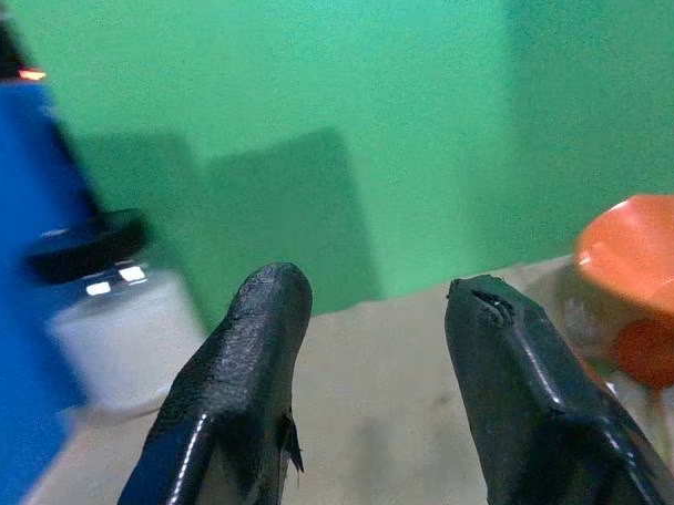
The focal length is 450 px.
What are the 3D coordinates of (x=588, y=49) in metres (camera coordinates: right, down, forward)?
(0.211, -0.171, 0.379)

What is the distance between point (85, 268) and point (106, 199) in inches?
3.95

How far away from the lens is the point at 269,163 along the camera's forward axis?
40.3cm

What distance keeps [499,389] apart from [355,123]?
0.35 m

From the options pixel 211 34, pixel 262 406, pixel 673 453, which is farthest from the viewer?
pixel 211 34

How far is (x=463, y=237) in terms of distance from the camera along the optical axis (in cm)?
43.8

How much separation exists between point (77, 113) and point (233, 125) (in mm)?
129

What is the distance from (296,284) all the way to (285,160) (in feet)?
1.08

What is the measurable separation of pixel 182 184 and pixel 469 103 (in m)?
0.26

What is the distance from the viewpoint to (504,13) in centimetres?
36.6

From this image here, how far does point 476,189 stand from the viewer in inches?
16.58

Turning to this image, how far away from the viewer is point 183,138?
15.35 inches

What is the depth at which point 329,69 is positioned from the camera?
1.231 feet

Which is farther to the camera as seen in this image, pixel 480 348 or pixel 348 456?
pixel 348 456

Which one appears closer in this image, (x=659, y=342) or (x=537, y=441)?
(x=537, y=441)

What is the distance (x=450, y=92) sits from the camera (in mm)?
388

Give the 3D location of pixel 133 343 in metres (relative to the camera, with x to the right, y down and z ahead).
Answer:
(-0.162, 0.073, 0.358)

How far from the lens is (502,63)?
381 mm

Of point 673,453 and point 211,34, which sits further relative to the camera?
point 211,34

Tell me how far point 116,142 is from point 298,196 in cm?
16.2

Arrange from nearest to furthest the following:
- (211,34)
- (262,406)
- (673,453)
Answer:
(262,406) → (673,453) → (211,34)

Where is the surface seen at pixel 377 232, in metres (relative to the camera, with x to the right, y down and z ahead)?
(0.038, -0.019, 0.432)

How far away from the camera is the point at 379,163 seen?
0.41m
